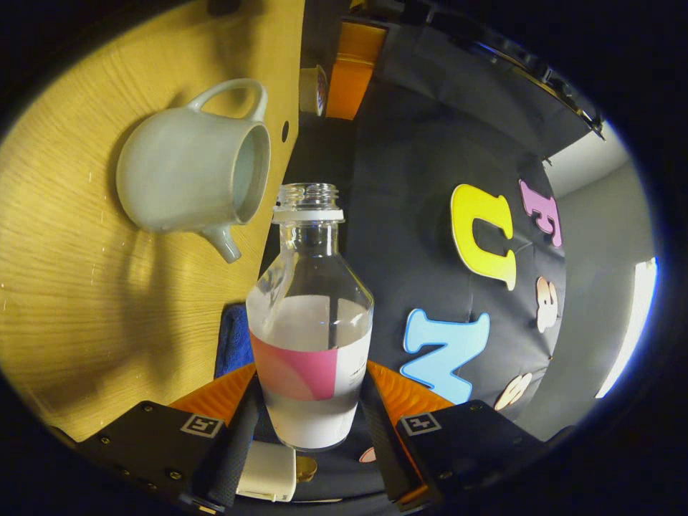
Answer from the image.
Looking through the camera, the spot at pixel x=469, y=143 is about 54.5 centimeters away.
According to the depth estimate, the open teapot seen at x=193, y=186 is 7.1 centimeters from the camera.
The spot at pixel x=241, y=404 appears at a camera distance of 7.2 centimeters.
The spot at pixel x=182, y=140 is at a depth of 6.1 centimeters.
